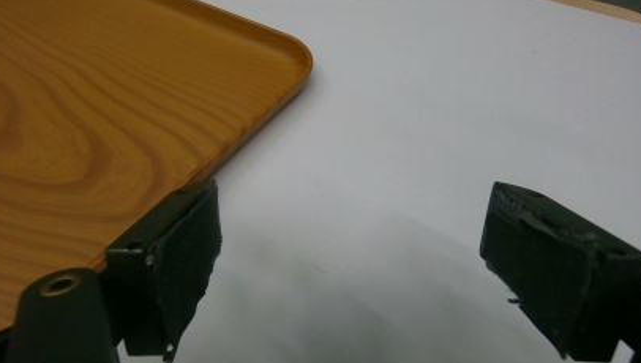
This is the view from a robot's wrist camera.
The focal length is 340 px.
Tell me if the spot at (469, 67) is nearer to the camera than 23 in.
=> yes
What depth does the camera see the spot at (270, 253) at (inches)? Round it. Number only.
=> 6
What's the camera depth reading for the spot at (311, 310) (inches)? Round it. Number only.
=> 5
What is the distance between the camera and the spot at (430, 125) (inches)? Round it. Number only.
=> 8
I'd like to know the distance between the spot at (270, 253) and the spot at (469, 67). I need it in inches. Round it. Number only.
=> 8
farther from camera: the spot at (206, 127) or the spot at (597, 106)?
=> spot at (597, 106)
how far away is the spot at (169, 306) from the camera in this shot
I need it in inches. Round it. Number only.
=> 3
